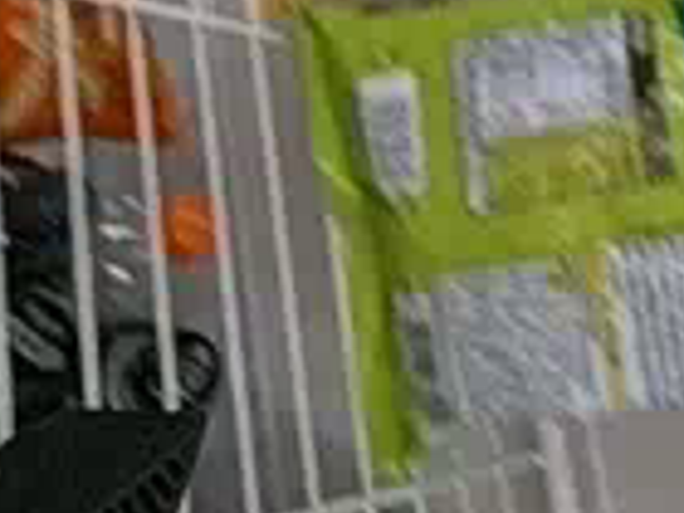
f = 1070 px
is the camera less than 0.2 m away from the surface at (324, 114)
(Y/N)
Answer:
N.
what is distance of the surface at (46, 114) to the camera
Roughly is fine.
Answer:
About 51 cm.
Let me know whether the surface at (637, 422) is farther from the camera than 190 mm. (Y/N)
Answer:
Y.
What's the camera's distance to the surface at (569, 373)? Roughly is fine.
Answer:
About 32 cm.
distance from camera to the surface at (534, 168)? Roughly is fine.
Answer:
About 32 cm.
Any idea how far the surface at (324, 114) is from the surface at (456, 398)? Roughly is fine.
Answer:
About 10 cm.
